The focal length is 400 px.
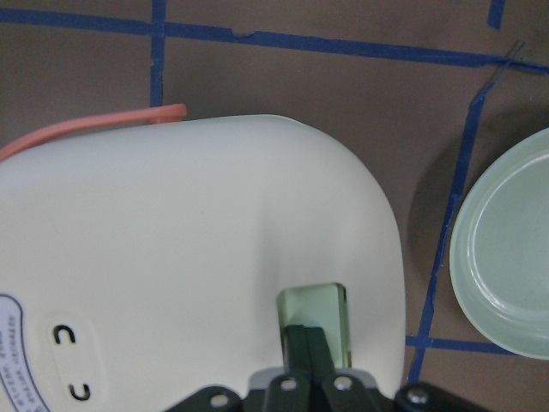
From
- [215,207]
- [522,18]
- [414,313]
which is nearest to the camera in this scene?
[215,207]

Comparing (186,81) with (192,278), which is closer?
(192,278)

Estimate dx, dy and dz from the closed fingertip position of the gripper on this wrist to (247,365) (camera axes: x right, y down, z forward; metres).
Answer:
(-0.023, 0.002, -0.008)

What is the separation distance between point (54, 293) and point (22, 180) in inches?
1.69

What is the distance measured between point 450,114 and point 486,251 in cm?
11.3

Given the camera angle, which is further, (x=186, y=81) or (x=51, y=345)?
(x=186, y=81)

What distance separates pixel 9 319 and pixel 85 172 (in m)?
0.062

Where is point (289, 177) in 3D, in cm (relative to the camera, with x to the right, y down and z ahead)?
(0.3, -0.9, 14.1)

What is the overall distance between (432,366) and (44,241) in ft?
1.114

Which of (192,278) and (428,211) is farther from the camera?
(428,211)

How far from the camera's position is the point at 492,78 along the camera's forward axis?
0.296 m

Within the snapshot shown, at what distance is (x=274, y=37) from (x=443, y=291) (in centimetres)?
24.9

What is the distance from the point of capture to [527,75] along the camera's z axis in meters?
0.295

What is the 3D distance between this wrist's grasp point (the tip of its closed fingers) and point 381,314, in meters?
0.034

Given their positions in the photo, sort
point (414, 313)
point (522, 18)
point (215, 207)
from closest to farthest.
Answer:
1. point (215, 207)
2. point (522, 18)
3. point (414, 313)

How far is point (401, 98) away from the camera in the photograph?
0.987 ft

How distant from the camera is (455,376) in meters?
0.362

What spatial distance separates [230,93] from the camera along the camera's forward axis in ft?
0.992

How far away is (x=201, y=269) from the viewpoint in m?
0.145

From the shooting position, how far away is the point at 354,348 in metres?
0.153

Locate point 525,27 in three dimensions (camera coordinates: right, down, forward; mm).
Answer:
(179, -128, 286)

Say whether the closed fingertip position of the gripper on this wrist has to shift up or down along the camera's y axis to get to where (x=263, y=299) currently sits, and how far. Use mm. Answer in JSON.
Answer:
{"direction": "up", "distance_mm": 24}

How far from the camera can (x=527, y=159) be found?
295 millimetres

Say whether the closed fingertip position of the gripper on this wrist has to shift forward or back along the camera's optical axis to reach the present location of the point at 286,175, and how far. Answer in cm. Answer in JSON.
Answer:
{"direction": "back", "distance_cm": 1.9}

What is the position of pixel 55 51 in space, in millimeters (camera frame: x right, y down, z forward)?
(-169, -115, 298)

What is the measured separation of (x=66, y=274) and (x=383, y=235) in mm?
118

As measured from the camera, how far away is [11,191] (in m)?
0.142
